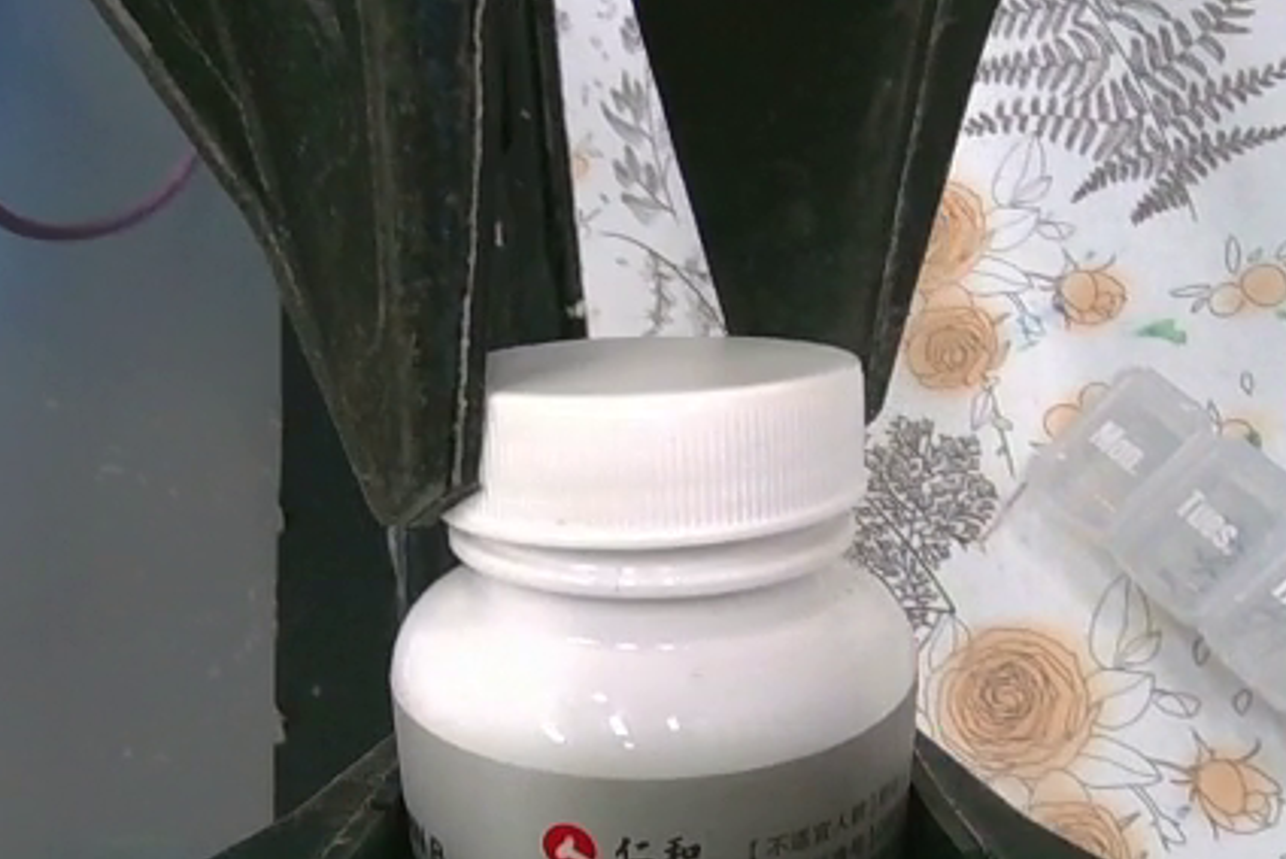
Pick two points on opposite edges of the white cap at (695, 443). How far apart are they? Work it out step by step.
Physical size ≈ 3.2 cm
Opposite edges: (483, 443), (862, 443)
Size in the image = 862 - 483 = 379 px
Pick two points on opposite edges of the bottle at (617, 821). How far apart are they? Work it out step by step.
Physical size ≈ 4.4 cm
Opposite edges: (414, 821), (902, 821)
Size in the image = 902 - 414 = 488 px
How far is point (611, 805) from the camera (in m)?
0.095
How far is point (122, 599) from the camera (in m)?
0.461
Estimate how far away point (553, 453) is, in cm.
9.3
